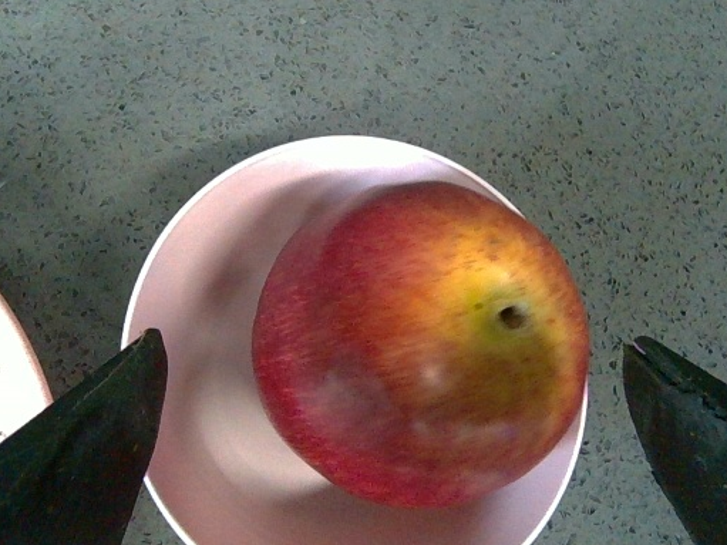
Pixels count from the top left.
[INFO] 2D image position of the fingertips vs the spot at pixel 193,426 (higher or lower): higher
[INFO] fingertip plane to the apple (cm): 0.8
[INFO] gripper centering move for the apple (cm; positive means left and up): -0.7, 0.0
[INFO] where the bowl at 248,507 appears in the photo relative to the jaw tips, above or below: below
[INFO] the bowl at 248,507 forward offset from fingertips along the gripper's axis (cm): 1.8
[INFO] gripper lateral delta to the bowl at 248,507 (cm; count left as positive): 3.3
